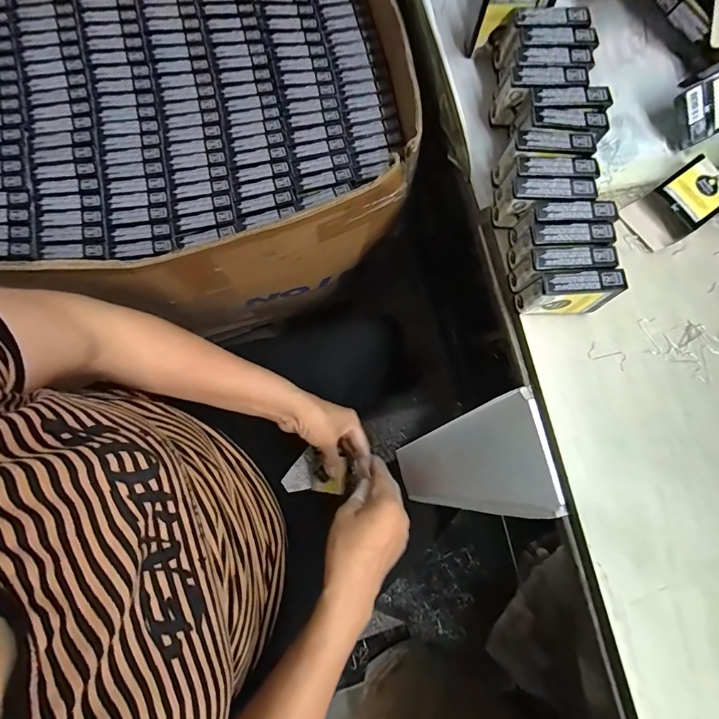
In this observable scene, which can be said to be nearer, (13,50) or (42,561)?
(42,561)

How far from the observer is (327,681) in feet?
1.100

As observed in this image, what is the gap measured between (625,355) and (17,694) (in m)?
0.471

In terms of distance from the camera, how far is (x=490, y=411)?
0.418 meters

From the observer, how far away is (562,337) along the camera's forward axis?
39.7 cm

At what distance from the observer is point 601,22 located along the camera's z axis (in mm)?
456

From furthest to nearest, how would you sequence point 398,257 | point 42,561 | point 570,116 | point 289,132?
point 398,257 > point 289,132 > point 570,116 > point 42,561

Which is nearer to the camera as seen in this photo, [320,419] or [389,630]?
[320,419]

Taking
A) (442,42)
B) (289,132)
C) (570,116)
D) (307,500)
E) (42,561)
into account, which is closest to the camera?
(42,561)

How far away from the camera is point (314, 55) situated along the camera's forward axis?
0.539 m

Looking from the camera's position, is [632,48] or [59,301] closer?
[59,301]

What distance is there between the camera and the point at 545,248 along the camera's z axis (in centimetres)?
35.0

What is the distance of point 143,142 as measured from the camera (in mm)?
498

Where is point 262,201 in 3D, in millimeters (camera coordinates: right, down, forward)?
(-114, -186, 495)

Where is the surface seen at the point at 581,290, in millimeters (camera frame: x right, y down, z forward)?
(183, -57, 348)

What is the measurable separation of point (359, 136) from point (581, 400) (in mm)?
394

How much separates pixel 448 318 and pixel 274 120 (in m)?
0.590

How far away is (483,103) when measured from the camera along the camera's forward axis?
17.11 inches

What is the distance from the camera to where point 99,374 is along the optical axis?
1.256 ft

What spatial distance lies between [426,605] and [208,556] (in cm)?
82.2

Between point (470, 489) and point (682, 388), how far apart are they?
21.7 centimetres

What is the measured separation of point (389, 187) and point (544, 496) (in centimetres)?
35.7

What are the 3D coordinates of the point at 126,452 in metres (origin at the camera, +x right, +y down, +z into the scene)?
(-0.144, 0.057, 0.260)
